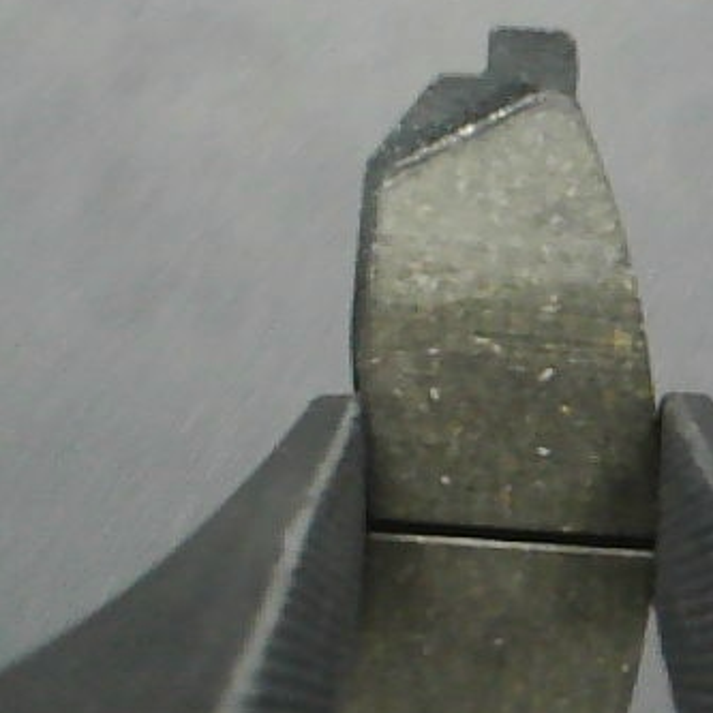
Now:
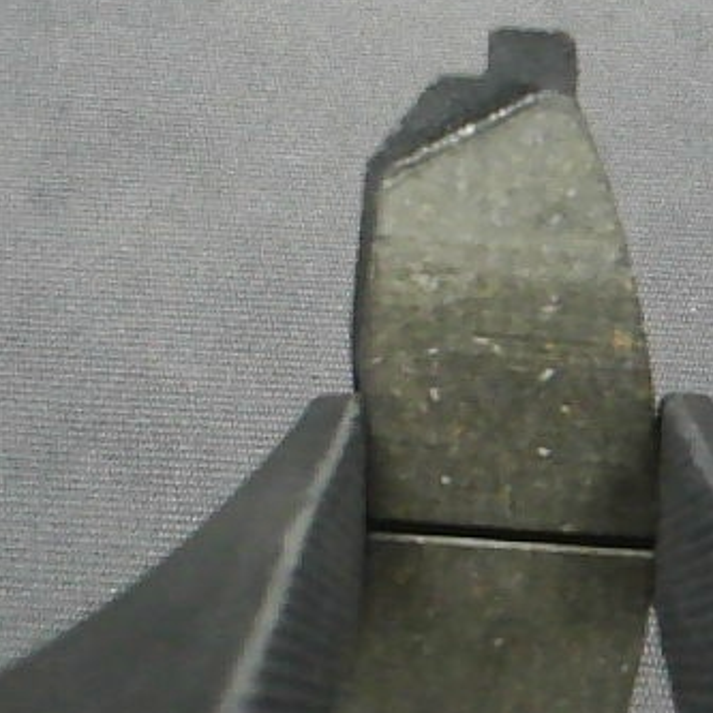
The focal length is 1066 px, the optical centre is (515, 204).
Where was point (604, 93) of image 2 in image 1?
[637, 0]
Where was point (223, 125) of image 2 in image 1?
[286, 22]
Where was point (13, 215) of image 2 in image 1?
[98, 96]
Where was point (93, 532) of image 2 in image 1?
[179, 360]
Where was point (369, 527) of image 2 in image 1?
on the gripper
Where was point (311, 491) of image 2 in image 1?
on the gripper
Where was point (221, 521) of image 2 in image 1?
on the gripper
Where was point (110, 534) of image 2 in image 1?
[194, 362]
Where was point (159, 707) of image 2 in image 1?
on the gripper
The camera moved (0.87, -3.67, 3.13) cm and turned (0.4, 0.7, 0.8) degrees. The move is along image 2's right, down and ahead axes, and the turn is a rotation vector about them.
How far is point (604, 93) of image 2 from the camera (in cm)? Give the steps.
Match in image 1: (637, 0)
Lens distortion: small
Corrected for the turn = (637, 0) rotated by (-0.4, -0.7, -0.8) degrees = (621, 6)
Shift in y = 6 − 93 = -87 px
Pixels from centre = 6 − 204 = -198 px
Depth = (focal length × move down − pixels from centre × move ahead) ÷ shift = (1066 × (-3.67) − (-198) × 3.13) ÷ (-87) = (-3912.22 − (-619.74)) ÷ (-87) = -3292.48 ÷ (-87) = 37.8 cm
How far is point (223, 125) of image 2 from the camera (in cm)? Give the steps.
Match in image 1: (286, 22)
Lens distortion: small
Corrected for the turn = (286, 22) rotated by (-0.4, -0.7, -0.8) degrees = (270, 32)
Shift in y = 32 − 125 = -93 px
Pixels from centre = 32 − 204 = -172 px
Depth = (focal length × move down − pixels from centre × move ahead) ÷ shift = (1066 × (-3.67) − (-172) × 3.13) ÷ (-93) = (-3912.22 − (-538.36)) ÷ (-93) = -3373.86 ÷ (-93) = 36.3 cm
